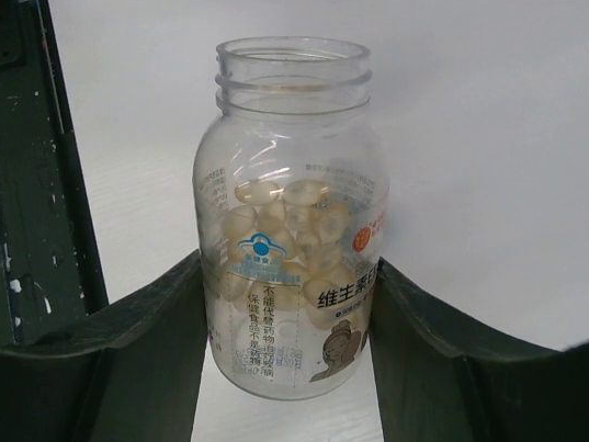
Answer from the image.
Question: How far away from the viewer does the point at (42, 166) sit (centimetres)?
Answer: Around 37.9 centimetres

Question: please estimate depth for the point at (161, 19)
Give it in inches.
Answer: Around 15.9 inches

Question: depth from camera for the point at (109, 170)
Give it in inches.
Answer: Around 14.8 inches

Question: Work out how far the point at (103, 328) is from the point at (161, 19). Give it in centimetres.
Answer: Around 39.7 centimetres

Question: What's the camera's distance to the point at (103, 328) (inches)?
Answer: Around 3.2 inches

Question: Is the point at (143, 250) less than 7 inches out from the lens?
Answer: No

